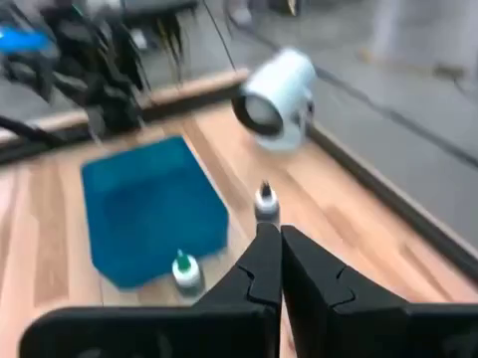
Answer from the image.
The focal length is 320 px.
[INFO] the bottles at x=267, y=207 camera distance: 420 millimeters
